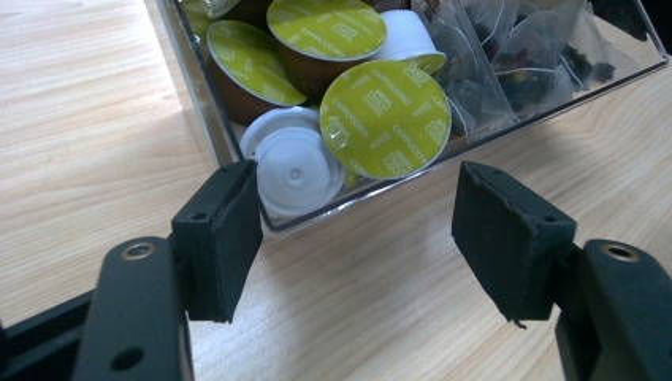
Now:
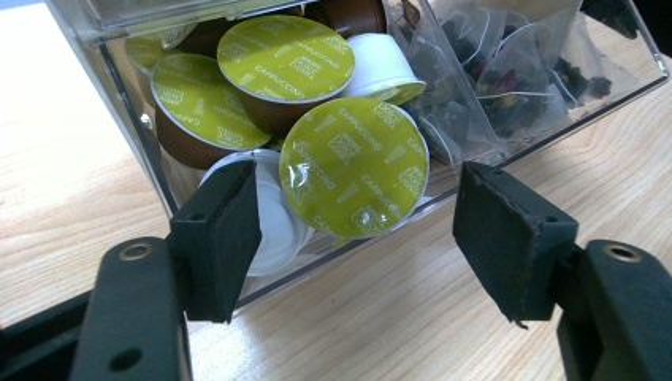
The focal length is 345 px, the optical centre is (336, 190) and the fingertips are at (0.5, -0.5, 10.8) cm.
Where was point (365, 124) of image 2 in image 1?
[395, 83]
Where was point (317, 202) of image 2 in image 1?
[353, 147]
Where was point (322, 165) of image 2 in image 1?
[358, 116]
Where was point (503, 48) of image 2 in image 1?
[515, 32]
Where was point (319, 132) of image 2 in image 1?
[355, 88]
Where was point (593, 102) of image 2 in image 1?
[597, 86]
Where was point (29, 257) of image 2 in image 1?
[76, 208]
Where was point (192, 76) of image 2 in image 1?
[240, 40]
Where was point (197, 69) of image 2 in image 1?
[243, 34]
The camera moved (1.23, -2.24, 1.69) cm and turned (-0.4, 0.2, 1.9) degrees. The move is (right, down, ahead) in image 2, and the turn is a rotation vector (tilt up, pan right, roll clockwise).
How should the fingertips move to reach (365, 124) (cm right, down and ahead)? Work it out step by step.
Same point in image 1: (395, 83)
Lens distortion: small
With the camera's turn undone = (395, 83) rotated by (0.4, -0.2, -1.9) degrees = (390, 79)
Parallax in y = 79 - 124 = -45 px
Pixels from centre = 79 - 190 = -111 px
Depth = (focal length * move down - pixels from centre * move ahead) / parallax = (345 * (-2.24) - (-111) * 1.69) / (-45) = (-772.8 - (-187.59)) / (-45) = -585.21 / (-45) = 13.0 cm
Right of the camera = (x - centre x) * depth / focal length = (365 - 336) * 13.0 / 345 = 1.1 cm
Down from the camera = (y - centre y) * depth / focal length = (124 - 190) * 13.0 / 345 = -2.5 cm
From the fingertips = (right, down, depth) - fingertips = (1.1, -2.5, 13.0) - (0.5, -0.5, 10.8) = (0.6, -2.0, 2.2) cm
If I closed now, would that point be between the fingertips? no
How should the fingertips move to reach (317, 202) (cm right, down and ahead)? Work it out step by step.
Same point in image 1: (353, 147)
Lens distortion: small
With the camera's turn undone = (353, 147) rotated by (0.4, -0.2, -1.9) degrees = (350, 144)
Parallax in y = 144 - 202 = -58 px
Pixels from centre = 144 - 190 = -46 px
Depth = (focal length * move down - pixels from centre * move ahead) / parallax = (345 * (-2.24) - (-46) * 1.69) / (-58) = (-772.8 - (-77.74)) / (-58) = -695.06 / (-58) = 12.0 cm
Right of the camera = (x - centre x) * depth / focal length = (317 - 336) * 12.0 / 345 = -0.7 cm
Down from the camera = (y - centre y) * depth / focal length = (202 - 190) * 12.0 / 345 = 0.4 cm
From the fingertips = (right, down, depth) - fingertips = (-0.7, 0.4, 12.0) - (0.5, -0.5, 10.8) = (-1.2, 0.9, 1.2) cm
If I closed now, would that point be between the fingertips? maybe
